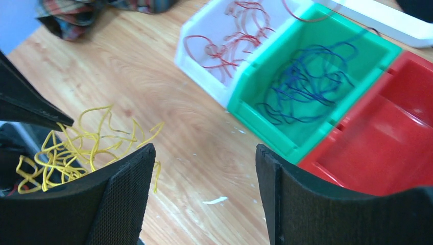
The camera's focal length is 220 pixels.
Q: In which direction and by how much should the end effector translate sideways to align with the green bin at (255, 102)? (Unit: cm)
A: right: 6.9 cm
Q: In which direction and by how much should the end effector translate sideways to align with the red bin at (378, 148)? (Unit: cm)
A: right: 22.4 cm
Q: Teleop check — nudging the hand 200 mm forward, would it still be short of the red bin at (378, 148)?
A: no
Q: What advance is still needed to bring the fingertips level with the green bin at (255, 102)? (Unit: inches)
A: 6.3 in
